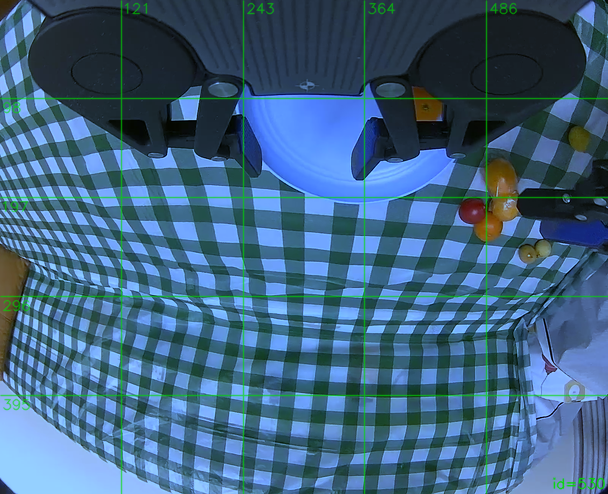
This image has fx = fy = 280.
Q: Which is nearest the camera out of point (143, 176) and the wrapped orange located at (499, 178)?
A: the wrapped orange located at (499, 178)
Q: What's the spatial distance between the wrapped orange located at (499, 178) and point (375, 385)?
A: 427 mm
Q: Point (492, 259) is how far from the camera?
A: 345 mm
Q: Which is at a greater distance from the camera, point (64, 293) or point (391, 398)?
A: point (64, 293)
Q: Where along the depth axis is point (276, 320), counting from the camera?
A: 517 mm
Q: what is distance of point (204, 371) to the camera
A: 494 mm
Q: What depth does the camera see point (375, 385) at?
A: 480 mm
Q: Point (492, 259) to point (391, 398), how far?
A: 315 mm
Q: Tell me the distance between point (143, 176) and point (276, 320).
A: 344 mm
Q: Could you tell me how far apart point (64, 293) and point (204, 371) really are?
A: 477 mm
